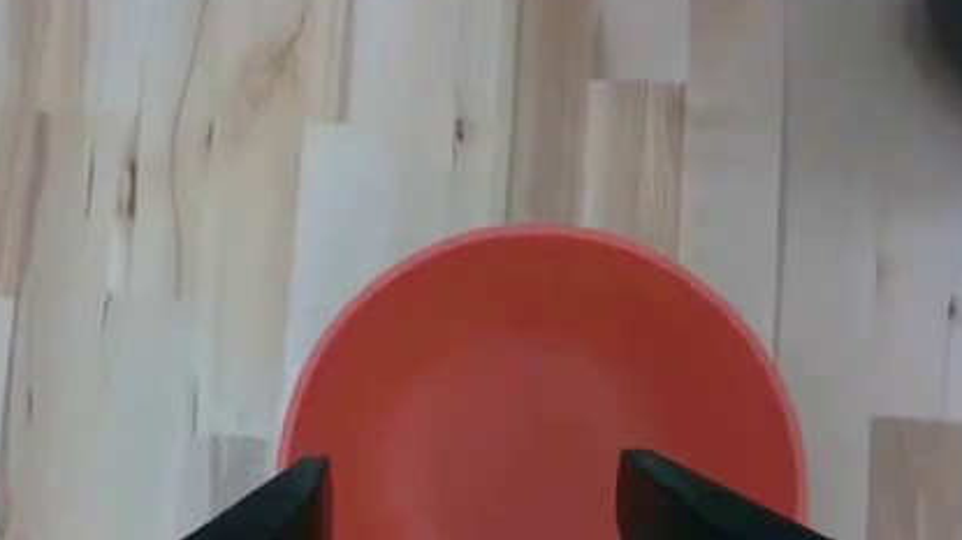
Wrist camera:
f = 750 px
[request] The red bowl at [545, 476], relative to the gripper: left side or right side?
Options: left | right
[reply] right
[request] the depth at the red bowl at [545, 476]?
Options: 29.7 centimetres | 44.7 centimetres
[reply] 29.7 centimetres
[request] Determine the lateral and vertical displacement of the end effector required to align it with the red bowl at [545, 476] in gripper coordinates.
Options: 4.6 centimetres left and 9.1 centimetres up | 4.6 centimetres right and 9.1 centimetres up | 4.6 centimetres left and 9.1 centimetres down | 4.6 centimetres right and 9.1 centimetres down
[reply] 4.6 centimetres right and 9.1 centimetres down
